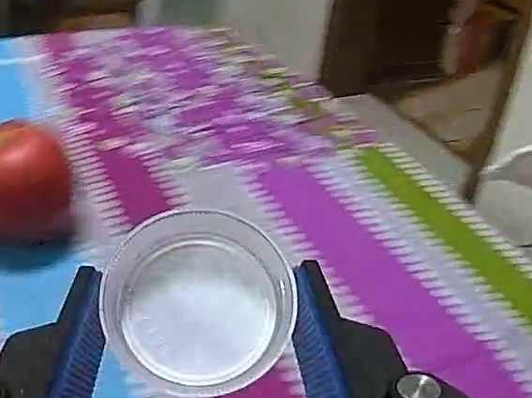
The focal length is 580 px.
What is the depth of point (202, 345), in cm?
10.8
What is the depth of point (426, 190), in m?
0.407
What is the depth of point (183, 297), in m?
0.114
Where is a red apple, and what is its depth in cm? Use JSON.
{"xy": [15, 170], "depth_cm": 29.2}
